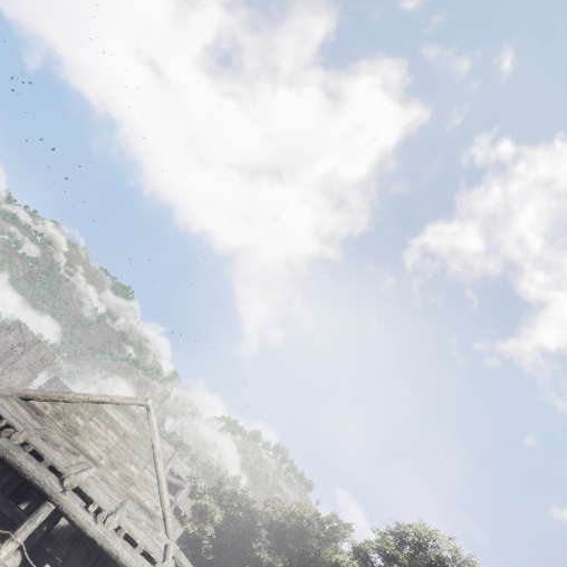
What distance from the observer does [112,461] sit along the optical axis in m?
14.7

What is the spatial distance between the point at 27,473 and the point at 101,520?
273cm

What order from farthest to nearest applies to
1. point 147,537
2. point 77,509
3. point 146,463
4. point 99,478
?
point 146,463 > point 99,478 > point 147,537 > point 77,509

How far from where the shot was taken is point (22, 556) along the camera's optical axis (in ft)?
39.7

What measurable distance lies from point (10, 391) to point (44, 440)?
2975mm

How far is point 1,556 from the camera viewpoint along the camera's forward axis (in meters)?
10.5

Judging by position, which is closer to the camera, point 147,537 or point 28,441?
point 28,441

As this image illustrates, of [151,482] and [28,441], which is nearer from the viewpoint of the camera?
[28,441]

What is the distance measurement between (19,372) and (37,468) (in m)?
34.3

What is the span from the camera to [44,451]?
12342 millimetres

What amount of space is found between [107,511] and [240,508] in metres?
16.0

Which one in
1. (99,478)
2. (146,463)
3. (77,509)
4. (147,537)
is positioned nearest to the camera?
(77,509)

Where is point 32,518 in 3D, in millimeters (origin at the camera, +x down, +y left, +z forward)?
(6985, 7449, 11165)

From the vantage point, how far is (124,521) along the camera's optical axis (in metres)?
12.4

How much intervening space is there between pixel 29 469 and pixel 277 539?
17.3m

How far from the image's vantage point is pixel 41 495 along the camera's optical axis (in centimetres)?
1158

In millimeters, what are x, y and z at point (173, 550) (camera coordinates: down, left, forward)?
(9975, 4083, 13876)

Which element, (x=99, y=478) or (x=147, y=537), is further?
(x=99, y=478)

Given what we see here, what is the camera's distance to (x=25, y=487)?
14945 millimetres

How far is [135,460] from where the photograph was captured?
1499cm

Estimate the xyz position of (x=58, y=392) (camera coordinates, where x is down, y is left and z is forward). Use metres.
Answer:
(4.46, 9.24, 15.21)

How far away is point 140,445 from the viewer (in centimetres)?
1527

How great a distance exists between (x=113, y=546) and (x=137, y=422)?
471cm
